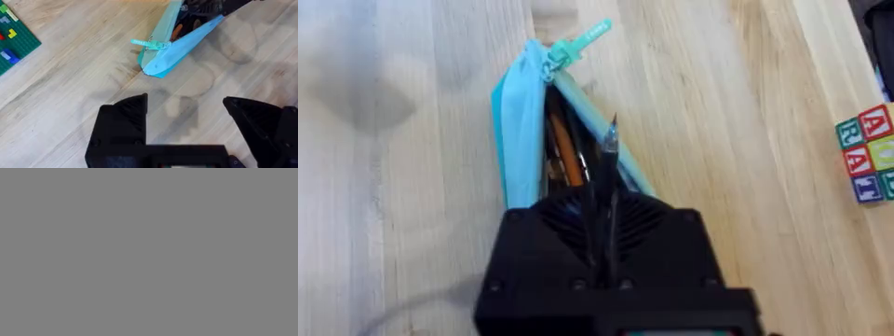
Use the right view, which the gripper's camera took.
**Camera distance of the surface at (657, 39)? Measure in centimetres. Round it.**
About 36 centimetres

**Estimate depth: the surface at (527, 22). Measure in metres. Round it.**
About 0.33 metres

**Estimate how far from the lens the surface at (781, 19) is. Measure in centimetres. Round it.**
About 41 centimetres

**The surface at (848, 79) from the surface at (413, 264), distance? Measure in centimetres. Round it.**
About 50 centimetres

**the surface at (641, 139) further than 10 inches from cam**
Yes

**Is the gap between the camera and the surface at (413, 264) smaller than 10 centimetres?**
No

